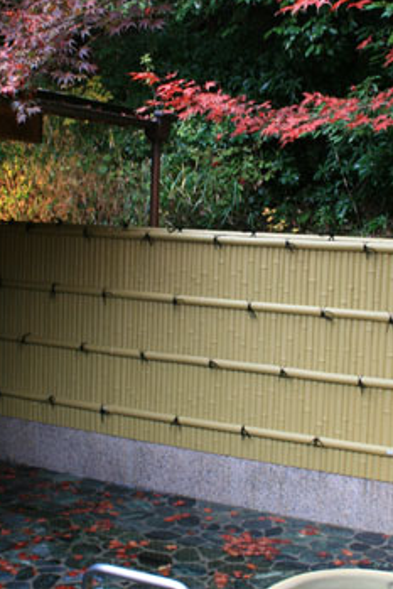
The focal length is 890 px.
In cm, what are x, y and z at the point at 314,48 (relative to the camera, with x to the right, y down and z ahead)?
(143, -298, 1056)

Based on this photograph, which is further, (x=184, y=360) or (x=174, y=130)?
(x=174, y=130)

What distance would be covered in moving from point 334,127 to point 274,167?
1.41 metres

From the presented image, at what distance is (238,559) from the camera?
20.9 feet

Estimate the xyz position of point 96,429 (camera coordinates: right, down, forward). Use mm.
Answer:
(-910, 1231, 8177)

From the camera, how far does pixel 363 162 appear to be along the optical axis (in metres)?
10.2

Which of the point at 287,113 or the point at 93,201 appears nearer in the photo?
the point at 287,113

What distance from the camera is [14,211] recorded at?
36.8 ft

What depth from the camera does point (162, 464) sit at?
25.8ft

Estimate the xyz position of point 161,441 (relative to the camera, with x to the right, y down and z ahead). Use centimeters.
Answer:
(-31, 129, 787)

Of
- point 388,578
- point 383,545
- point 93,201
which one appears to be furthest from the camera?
point 93,201

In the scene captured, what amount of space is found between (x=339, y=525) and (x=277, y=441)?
2.68 feet

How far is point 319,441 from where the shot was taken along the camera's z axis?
7126 mm

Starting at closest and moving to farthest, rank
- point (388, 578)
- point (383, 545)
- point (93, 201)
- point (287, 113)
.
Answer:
point (388, 578) < point (383, 545) < point (287, 113) < point (93, 201)

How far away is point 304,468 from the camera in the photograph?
7.22 meters

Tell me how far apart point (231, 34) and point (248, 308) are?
221 inches

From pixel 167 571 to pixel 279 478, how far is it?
1547 millimetres

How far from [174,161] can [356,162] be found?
7.86 ft

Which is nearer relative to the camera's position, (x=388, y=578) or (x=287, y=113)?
(x=388, y=578)

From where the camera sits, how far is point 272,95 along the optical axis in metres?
11.4

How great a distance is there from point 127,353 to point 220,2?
5376 mm

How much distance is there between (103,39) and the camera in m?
12.7

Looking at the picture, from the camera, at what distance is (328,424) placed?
7.09 m
